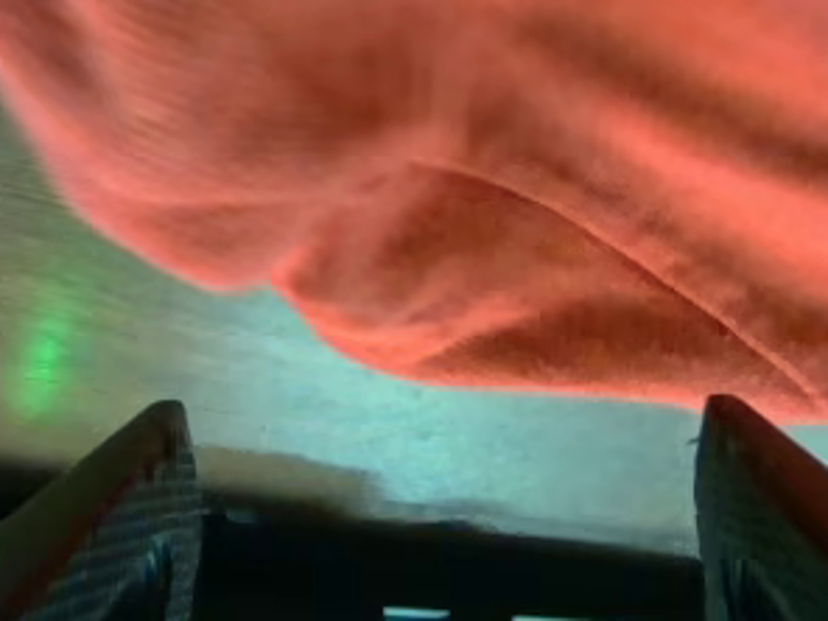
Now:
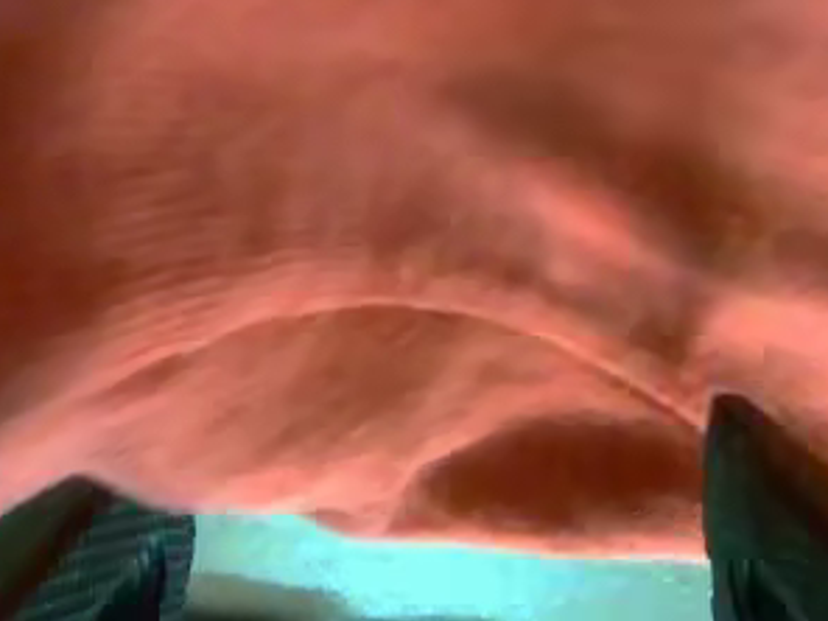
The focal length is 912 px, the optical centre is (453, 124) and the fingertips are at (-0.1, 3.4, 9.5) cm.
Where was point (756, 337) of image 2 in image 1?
[732, 211]
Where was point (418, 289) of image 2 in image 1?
[495, 169]
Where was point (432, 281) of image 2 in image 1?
[505, 165]
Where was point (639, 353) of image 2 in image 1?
[648, 239]
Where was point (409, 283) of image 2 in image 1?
[489, 164]
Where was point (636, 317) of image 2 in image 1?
[647, 207]
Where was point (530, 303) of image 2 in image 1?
[573, 193]
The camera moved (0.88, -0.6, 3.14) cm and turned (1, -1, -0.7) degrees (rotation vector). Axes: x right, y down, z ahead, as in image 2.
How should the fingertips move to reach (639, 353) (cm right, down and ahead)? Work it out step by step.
Match in image 1: (648, 239)
Lens distortion: small
With the camera's turn undone = (648, 239) rotated by (-1, 1, 0.7) degrees = (664, 258)
Shift in y = 258 − 353 = -95 px
Pixels from centre = 258 − 124 = 134 px
Depth = (focal length × move down − pixels from centre × move ahead) / shift = (912 × (-0.6) − 134 × 3.14) / (-95) = (-547.2 − 420.76) / (-95) = -967.96 / (-95) = 10.2 cm
Right of the camera = (x − centre x) × depth / focal length = (639 − 453) × 10.2 / 912 = 2.1 cm
Down from the camera = (y − centre y) × depth / focal length = (353 − 124) × 10.2 / 912 = 2.6 cm
Offset = (right, down, depth) − fingertips = (2.1, 2.6, 10.2) − (-0.1, 3.4, 9.5) = (2.2, -0.8, 0.7) cm
Between the fingers? maybe
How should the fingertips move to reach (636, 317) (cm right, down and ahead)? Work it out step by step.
Match in image 1: (647, 207)
Lens distortion: small
With the camera's turn undone = (647, 207) rotated by (-1, 1, 0.7) degrees = (663, 226)
Shift in y = 226 − 317 = -91 px
Pixels from centre = 226 − 124 = 102 px
Depth = (focal length × move down − pixels from centre × move ahead) / shift = (912 × (-0.6) − 102 × 3.14) / (-91) = (-547.2 − 320.28) / (-91) = -867.48 / (-91) = 9.5 cm
Right of the camera = (x − centre x) × depth / focal length = (636 − 453) × 9.5 / 912 = 1.9 cm
Down from the camera = (y − centre y) × depth / focal length = (317 − 124) × 9.5 / 912 = 2.0 cm
Offset = (right, down, depth) − fingertips = (1.9, 2.0, 9.5) − (-0.1, 3.4, 9.5) = (2.0, -1.4, 0.0) cm
Between the fingers? maybe
